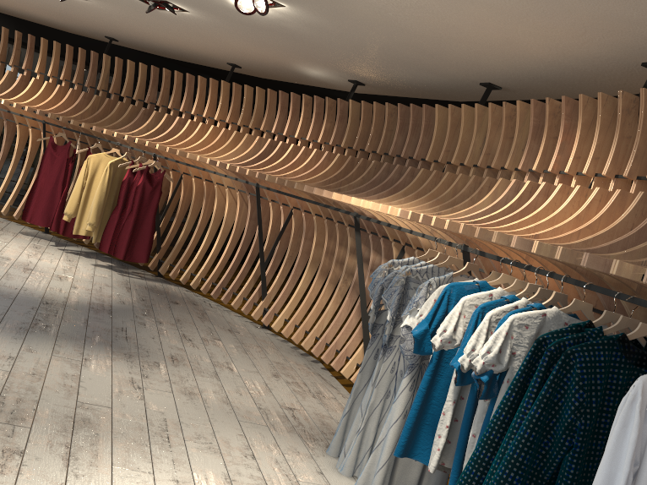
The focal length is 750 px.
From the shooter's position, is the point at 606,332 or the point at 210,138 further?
the point at 210,138

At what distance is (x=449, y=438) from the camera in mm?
3548

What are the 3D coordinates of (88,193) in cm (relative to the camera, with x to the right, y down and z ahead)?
(-280, -59, 896)

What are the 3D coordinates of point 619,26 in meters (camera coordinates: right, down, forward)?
(1.56, -1.14, 3.94)

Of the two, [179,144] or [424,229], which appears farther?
[179,144]

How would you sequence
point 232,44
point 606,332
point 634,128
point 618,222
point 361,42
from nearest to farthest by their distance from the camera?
point 606,332
point 618,222
point 634,128
point 361,42
point 232,44

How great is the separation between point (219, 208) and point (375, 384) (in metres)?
5.02

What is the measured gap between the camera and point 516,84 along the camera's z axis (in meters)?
5.92

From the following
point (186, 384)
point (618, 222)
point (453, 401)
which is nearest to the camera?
point (453, 401)

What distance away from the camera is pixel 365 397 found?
429 cm

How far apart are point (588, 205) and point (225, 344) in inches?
141

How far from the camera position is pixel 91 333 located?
224 inches

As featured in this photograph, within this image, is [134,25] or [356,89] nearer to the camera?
[356,89]

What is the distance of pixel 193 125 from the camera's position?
30.6 ft

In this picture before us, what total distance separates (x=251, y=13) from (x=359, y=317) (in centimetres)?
277

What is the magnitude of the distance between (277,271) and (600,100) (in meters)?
9.66

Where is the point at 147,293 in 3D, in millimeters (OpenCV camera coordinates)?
(-1865, 542, 7946)

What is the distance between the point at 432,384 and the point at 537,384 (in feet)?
3.14

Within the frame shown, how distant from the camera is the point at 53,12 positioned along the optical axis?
9.44 meters

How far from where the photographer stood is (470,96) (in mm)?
6954

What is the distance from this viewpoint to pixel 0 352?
4630 millimetres

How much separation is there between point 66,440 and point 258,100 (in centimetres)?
570

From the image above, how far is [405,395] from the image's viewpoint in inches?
155
